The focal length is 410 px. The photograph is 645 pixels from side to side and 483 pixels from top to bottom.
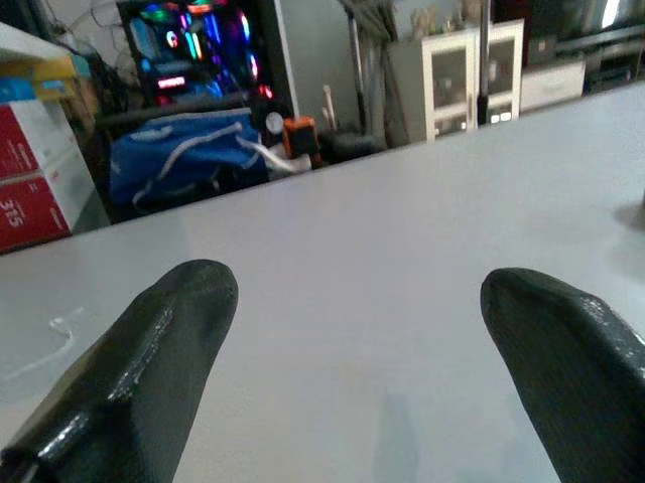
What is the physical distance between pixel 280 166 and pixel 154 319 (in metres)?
0.74

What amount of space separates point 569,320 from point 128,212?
786 millimetres

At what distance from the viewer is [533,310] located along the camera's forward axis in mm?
82

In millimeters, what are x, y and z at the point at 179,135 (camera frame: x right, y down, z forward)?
(-256, -189, 722)

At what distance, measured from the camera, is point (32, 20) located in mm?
839

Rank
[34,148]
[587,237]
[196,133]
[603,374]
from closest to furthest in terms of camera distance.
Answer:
[603,374], [587,237], [34,148], [196,133]

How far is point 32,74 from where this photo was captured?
67.0cm

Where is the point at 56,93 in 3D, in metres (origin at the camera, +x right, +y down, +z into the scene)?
(-0.485, -0.271, 0.736)

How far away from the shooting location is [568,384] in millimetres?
71

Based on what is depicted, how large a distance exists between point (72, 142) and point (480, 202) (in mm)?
778

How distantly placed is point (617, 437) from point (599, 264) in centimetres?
33.2

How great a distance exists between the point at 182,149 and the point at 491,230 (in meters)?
0.52

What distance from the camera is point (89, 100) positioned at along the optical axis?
0.93 metres

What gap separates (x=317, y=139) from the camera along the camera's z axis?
865 mm

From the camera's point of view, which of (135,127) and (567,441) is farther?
(135,127)

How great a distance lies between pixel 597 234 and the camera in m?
0.38

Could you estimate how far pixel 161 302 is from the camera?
2.92 inches

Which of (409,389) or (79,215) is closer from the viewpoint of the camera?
(409,389)

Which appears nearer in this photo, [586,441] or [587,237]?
[586,441]

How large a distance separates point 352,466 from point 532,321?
0.530ft

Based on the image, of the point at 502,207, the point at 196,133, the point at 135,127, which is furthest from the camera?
the point at 135,127

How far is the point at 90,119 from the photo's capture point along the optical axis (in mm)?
922

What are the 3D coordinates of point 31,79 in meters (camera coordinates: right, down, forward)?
(-0.482, -0.268, 0.670)
